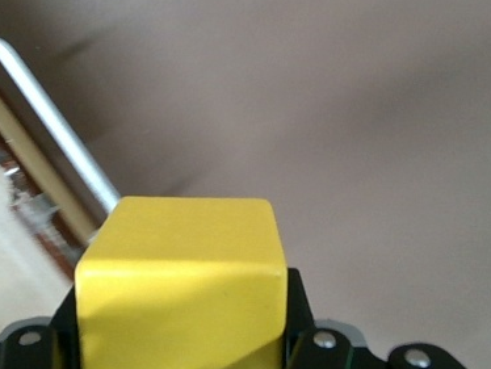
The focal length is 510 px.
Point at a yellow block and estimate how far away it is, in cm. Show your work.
Location: (181, 276)
Edges: (78, 310), (285, 310)
Span in pixels = 285 − 78 = 207 px
Actual span ≈ 5.3 cm
Depth = focal length × actual span / span in pixels = 510 × 5.3 / 207 = 13.1 cm
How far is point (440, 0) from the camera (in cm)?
47.1
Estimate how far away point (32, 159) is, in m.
0.347
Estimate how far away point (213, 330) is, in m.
0.131
